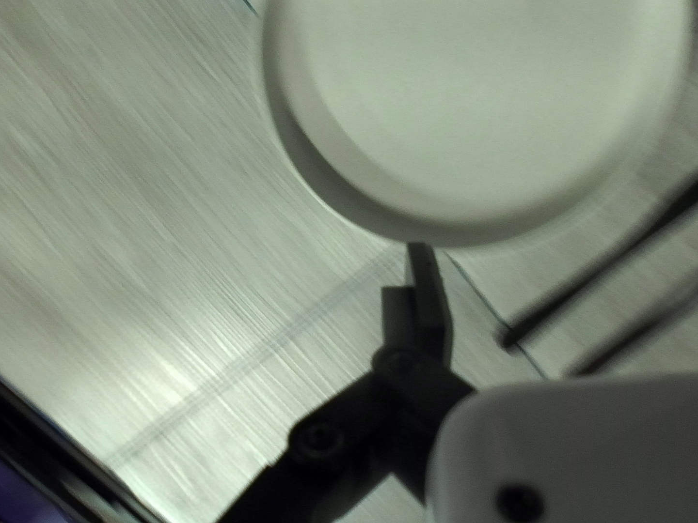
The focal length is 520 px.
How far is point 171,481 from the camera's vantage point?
414 mm

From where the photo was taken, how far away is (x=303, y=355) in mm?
382

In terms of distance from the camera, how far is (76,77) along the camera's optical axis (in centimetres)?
32.7

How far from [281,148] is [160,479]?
27.9cm

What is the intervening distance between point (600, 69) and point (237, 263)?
26.7 centimetres

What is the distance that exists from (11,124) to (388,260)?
25.5 centimetres

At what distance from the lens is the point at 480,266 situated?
36.1cm

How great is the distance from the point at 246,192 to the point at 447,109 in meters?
0.140

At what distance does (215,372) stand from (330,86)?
21.7 centimetres

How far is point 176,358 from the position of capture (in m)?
0.383

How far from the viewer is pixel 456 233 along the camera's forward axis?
0.343m

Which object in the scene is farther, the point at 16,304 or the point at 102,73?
the point at 16,304

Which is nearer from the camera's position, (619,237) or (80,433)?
(619,237)

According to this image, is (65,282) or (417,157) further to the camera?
(65,282)

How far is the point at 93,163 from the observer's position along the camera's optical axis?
0.342 m

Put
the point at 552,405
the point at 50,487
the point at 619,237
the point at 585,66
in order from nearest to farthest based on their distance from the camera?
the point at 552,405 → the point at 585,66 → the point at 619,237 → the point at 50,487

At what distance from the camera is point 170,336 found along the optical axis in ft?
1.240

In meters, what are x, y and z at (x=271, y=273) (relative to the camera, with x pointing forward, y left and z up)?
(0.364, 0.053, -0.008)

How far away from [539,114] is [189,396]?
31.6cm

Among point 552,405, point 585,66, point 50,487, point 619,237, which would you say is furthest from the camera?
point 50,487

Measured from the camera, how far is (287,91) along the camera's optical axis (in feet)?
1.062

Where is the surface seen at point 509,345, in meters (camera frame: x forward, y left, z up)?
(0.377, -0.118, -0.061)

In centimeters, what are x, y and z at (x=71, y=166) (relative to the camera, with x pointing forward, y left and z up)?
(34.3, 17.8, 6.1)
